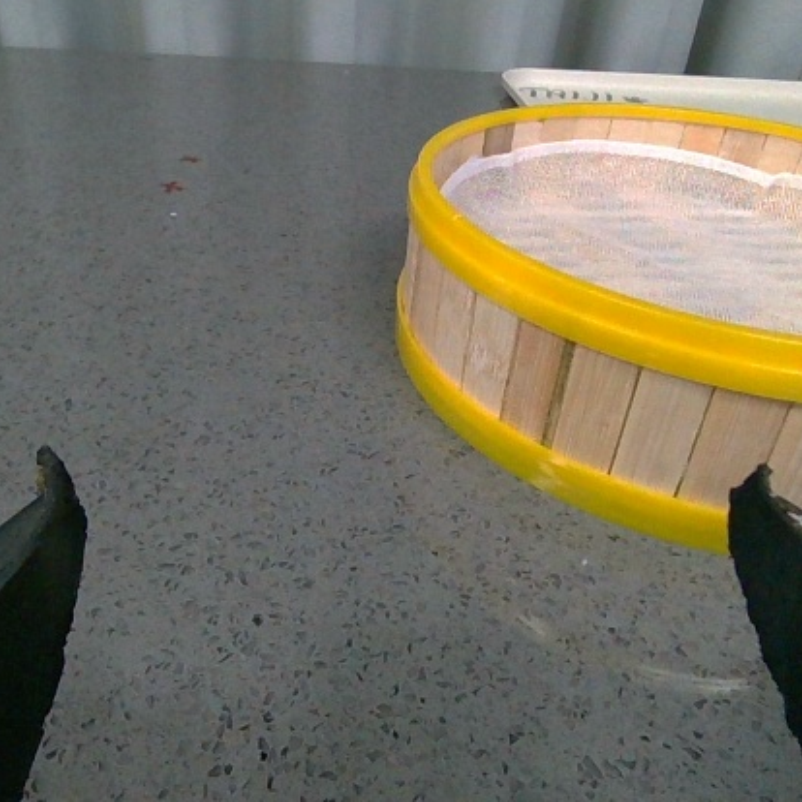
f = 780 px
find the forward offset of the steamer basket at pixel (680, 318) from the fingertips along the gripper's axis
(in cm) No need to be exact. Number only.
9

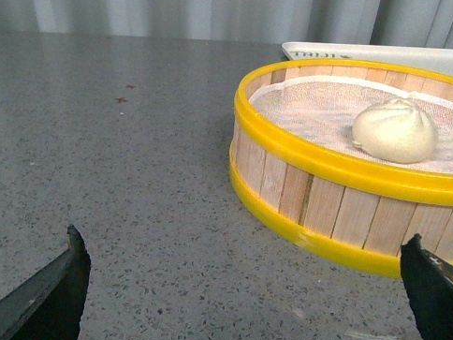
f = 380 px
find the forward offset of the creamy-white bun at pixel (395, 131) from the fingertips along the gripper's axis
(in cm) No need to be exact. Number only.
16

